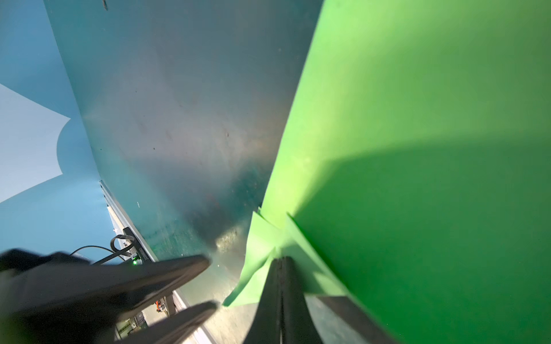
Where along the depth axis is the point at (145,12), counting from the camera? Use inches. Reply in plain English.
The point at (145,12) appears at a camera distance of 5 inches.
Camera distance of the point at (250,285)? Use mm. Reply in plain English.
From where the picture was taken, the point at (250,285) is about 123 millimetres away.
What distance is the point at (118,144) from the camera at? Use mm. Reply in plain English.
Relative to the camera, the point at (118,144) sits at a depth of 271 millimetres.
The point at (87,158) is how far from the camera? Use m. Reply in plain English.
Relative to the camera, the point at (87,158) sits at a depth of 0.49 metres.
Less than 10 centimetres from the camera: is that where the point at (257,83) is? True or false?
True
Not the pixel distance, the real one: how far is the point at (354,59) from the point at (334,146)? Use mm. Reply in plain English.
The direct distance between the point at (354,59) and the point at (334,146) works out to 24 millimetres.
